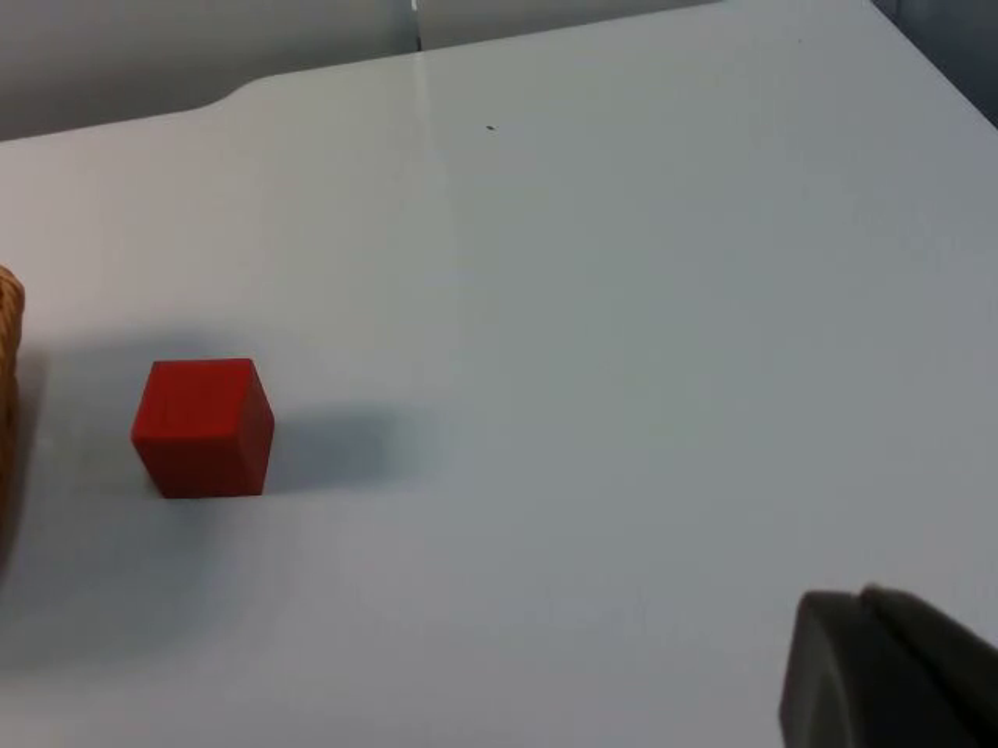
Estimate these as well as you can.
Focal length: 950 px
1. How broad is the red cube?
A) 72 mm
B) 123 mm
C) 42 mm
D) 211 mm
A) 72 mm
